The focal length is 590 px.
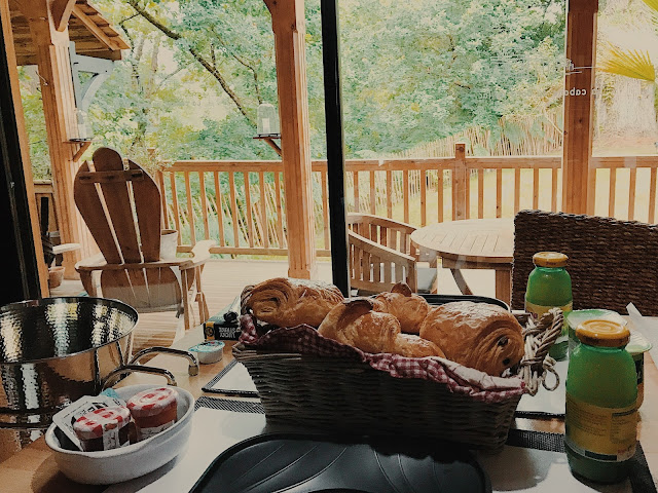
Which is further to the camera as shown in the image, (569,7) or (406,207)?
(406,207)

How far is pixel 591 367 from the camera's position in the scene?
2.33 feet

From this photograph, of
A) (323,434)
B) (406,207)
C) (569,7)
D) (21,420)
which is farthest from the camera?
(406,207)

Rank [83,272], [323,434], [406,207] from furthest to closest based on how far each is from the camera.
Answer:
[83,272] → [406,207] → [323,434]

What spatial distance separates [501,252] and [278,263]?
996 millimetres

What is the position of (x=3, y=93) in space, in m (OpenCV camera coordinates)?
(-1.45, -0.68, 2.65)

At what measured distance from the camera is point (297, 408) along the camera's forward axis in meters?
0.89

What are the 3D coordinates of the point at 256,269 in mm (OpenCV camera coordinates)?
(-331, 106, 2711)

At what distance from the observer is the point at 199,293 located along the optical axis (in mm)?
2764

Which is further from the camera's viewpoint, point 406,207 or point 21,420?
point 406,207

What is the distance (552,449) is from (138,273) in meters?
2.27

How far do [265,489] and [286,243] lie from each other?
1.99m

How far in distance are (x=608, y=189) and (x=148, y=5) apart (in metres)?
1.97

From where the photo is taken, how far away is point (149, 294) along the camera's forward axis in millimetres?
2760

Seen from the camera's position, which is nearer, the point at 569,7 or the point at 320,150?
the point at 569,7

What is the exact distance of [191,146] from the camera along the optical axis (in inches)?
101

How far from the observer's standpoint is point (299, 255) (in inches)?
104

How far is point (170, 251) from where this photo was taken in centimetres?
275

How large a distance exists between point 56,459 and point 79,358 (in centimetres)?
23

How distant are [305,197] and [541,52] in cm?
108

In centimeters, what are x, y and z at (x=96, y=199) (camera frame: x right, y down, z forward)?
(-107, -21, 273)

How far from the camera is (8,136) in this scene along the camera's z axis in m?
2.68

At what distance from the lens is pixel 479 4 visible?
6.85 ft
